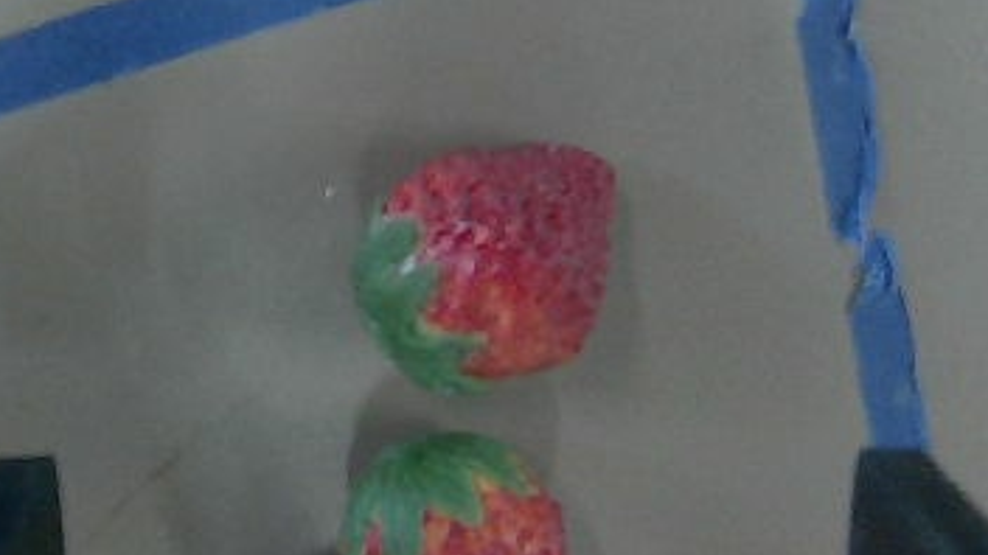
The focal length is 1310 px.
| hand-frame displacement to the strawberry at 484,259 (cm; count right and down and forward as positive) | (0, -3, 1) |
